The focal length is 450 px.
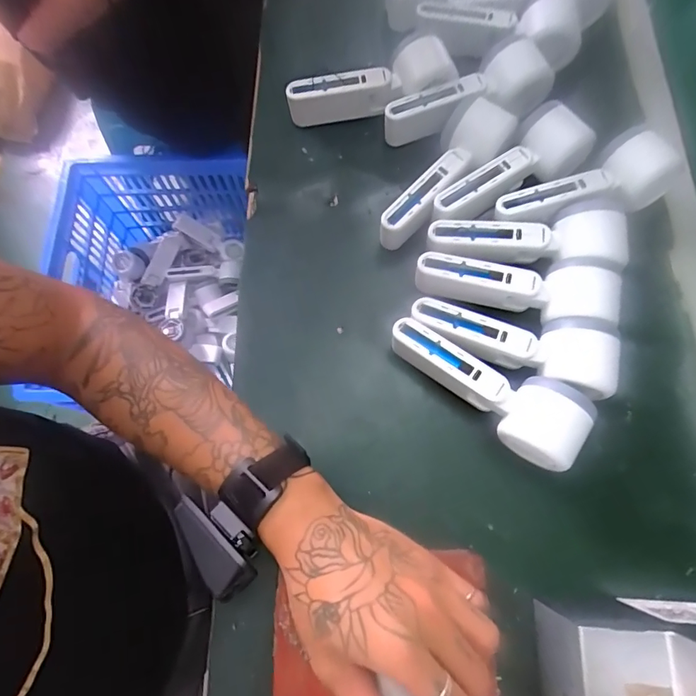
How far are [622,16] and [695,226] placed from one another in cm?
23.5

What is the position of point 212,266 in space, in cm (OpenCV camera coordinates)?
(-28.9, -17.5, 96.9)

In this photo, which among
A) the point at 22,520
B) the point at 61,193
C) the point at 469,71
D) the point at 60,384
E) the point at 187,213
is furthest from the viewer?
the point at 187,213

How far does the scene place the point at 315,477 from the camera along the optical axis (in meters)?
0.316

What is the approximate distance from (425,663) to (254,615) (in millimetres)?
153

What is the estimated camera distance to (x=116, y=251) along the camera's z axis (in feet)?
3.113

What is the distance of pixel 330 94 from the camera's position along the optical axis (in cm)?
43.6

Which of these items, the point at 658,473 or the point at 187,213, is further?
the point at 187,213

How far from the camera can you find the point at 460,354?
0.357 m

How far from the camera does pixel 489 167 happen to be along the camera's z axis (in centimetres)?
40.3

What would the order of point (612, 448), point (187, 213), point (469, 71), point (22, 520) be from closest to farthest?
point (22, 520)
point (612, 448)
point (469, 71)
point (187, 213)

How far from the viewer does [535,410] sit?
1.133ft

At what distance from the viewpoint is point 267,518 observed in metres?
0.290

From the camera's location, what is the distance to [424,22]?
1.457 ft

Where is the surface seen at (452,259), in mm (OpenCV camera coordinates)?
(89, -75, 386)

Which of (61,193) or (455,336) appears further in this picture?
(61,193)

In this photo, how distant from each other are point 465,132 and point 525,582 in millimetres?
383

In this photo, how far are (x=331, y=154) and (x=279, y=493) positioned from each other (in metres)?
0.332

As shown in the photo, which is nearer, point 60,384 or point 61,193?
point 60,384

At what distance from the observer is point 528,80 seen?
1.430 ft

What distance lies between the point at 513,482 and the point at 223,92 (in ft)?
3.447

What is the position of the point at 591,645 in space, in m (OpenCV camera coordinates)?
(0.143, 0.175, 0.267)

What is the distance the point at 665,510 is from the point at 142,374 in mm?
412
